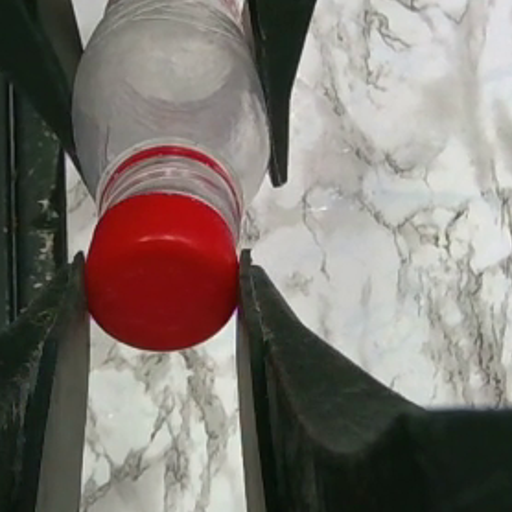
Right or left? Which way must the red cap at (161, 267) be moved for it to appear horizontally centred in the photo?
=> right
Assess: is the red cap at (161, 267) narrow enough for a finger spread of 3 inches? True or false?
=> true
quick one: in the image, would the bottle go down or up to get to the red cap at (161, 267)?
=> down
Holding the camera still, in which sideways direction must the bottle be moved to be centred in the image?
=> right
